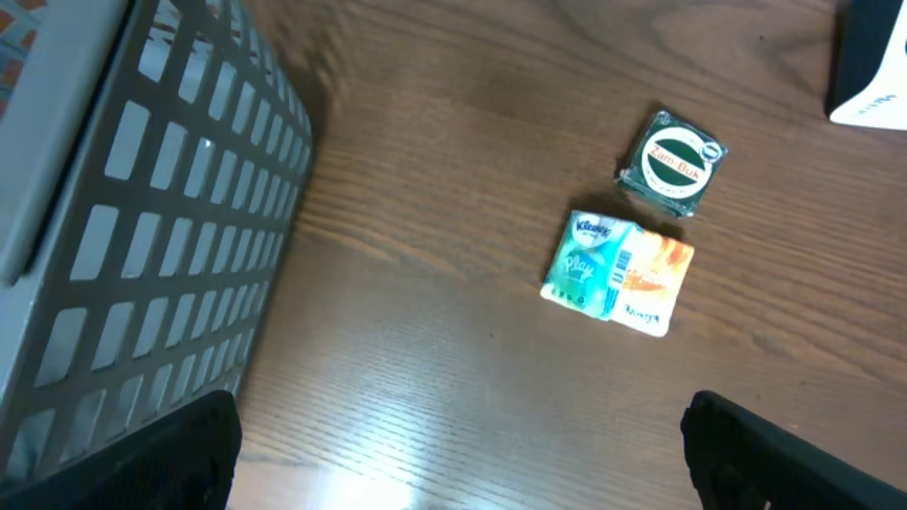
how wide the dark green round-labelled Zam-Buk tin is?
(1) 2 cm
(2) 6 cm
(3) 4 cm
2
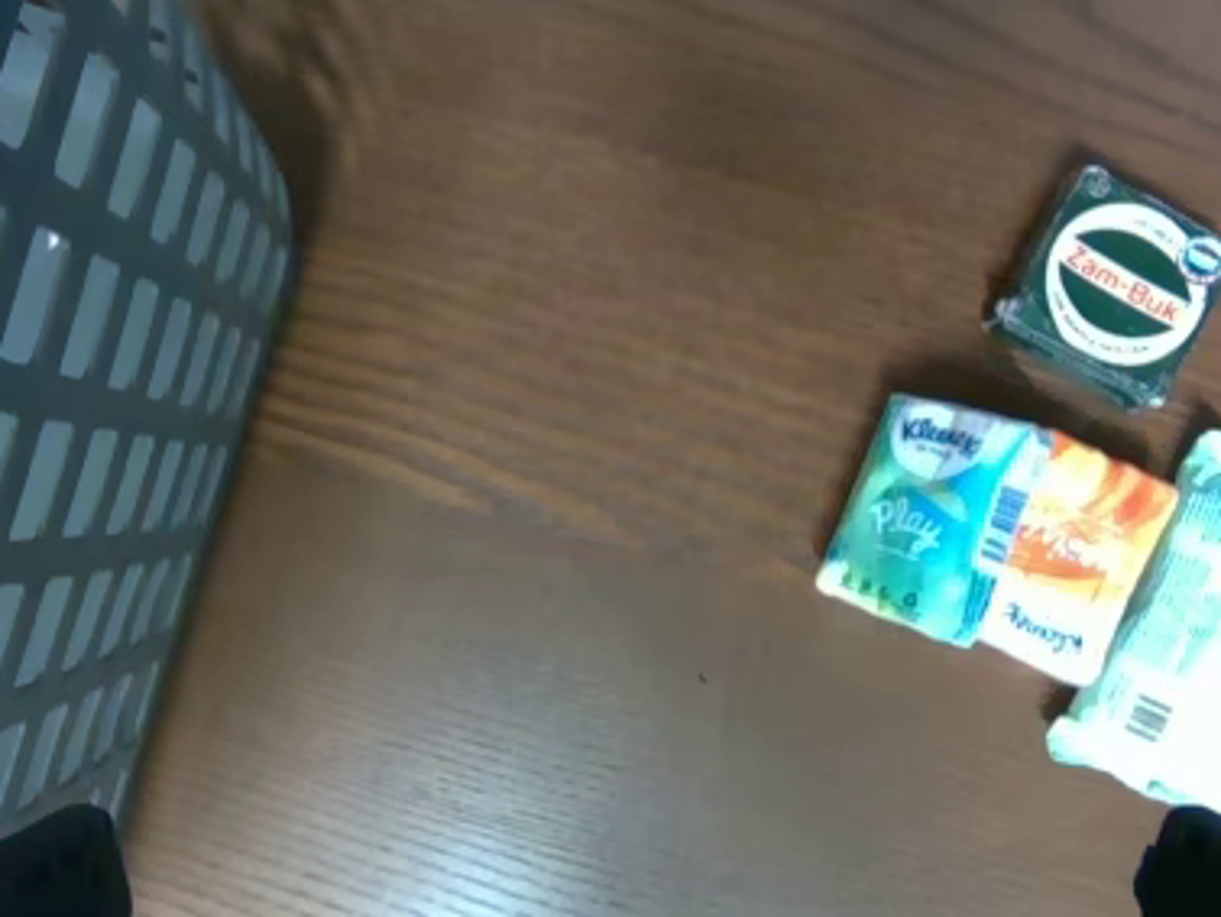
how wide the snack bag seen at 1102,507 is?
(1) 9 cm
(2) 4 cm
2
